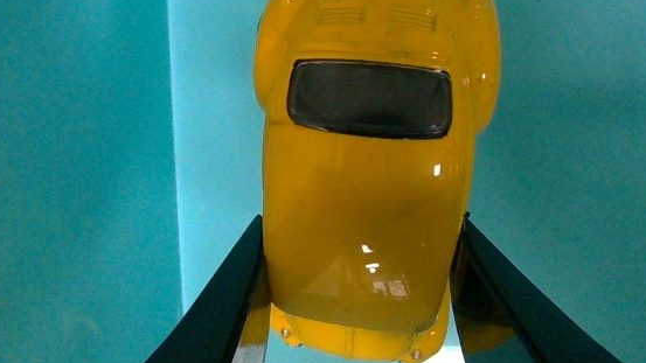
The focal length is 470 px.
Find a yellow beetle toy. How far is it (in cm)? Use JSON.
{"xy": [373, 186], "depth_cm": 7.3}
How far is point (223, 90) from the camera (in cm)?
20.2
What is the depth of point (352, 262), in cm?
7.8
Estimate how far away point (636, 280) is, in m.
0.155
